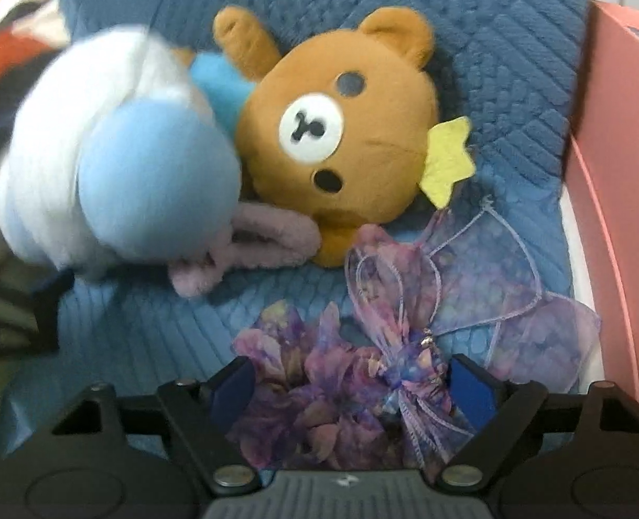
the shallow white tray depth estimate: not in the image
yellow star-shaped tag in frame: 1
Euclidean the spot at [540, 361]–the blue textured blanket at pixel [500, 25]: 17.0 cm
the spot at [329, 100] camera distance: 17.2 cm
